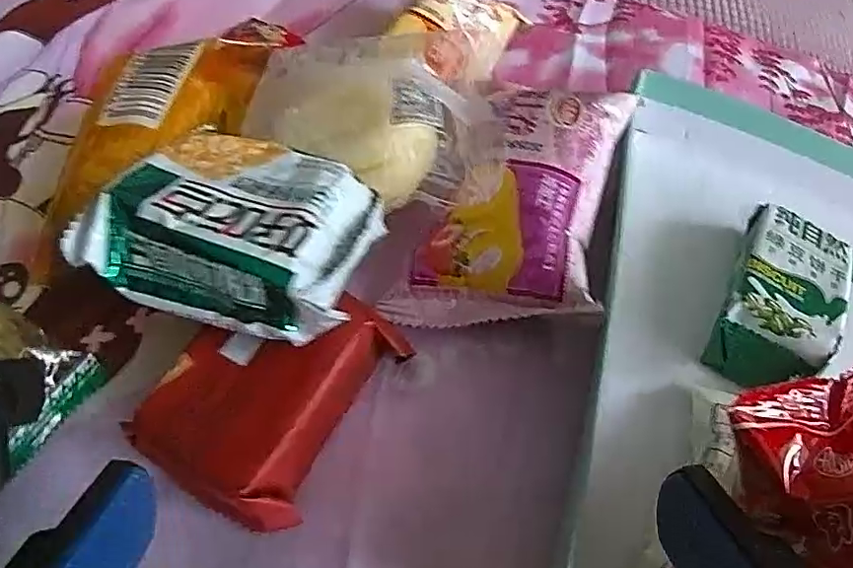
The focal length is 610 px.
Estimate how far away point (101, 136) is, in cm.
17.2
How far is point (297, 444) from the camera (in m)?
0.14
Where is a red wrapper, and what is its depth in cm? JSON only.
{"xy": [240, 418], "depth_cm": 14.2}
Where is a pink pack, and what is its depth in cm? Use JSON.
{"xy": [514, 253], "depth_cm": 16.5}
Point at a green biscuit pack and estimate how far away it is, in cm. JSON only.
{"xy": [782, 320], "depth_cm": 15.8}
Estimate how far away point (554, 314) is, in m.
0.16
